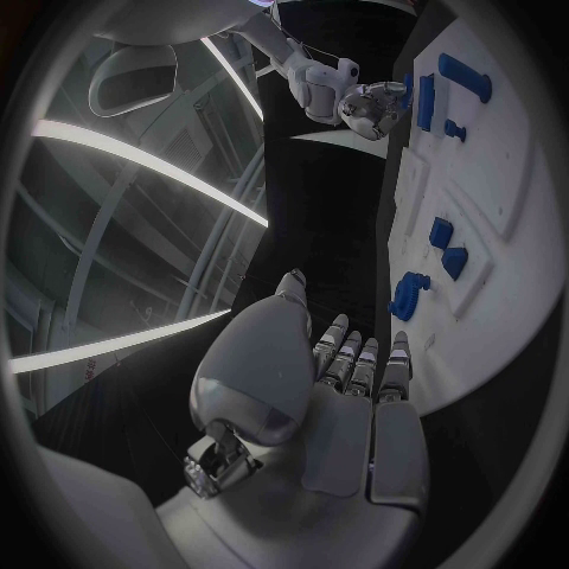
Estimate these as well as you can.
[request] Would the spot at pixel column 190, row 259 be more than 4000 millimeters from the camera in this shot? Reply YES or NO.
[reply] NO
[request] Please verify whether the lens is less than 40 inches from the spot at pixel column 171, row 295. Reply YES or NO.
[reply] NO
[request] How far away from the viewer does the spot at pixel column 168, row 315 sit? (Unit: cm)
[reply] It's roughly 184.2 centimeters from the lens.
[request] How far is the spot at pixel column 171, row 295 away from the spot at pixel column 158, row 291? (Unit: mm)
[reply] About 193 millimeters, straight-line.
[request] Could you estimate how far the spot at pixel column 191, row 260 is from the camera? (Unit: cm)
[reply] The depth is 201.7 centimeters.
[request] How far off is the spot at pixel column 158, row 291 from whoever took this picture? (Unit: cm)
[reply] Somewhere near 169.8 centimeters.
